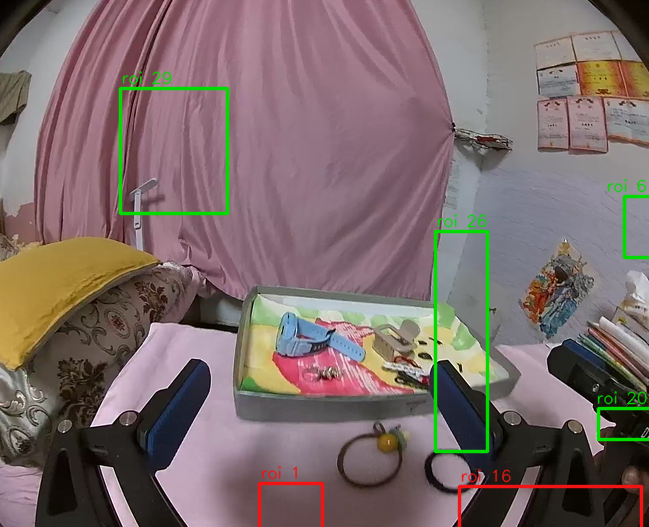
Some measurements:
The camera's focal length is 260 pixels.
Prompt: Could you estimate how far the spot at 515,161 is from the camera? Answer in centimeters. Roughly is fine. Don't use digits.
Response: Ninety-seven centimetres

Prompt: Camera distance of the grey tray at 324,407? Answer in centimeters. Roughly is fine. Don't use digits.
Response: Nineteen centimetres

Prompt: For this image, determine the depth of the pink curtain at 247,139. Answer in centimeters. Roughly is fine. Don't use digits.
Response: One hundred six centimetres

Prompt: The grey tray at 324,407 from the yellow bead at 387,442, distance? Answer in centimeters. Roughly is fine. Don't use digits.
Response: Six centimetres

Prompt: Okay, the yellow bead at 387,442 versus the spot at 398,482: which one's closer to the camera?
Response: The spot at 398,482

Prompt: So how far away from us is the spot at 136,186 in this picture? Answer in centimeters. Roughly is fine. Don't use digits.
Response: One hundred three centimetres

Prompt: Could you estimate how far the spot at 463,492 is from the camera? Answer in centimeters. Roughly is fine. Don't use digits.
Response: Thirteen centimetres

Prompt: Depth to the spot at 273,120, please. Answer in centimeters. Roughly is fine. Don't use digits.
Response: One hundred five centimetres

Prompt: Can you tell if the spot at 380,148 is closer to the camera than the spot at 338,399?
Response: No

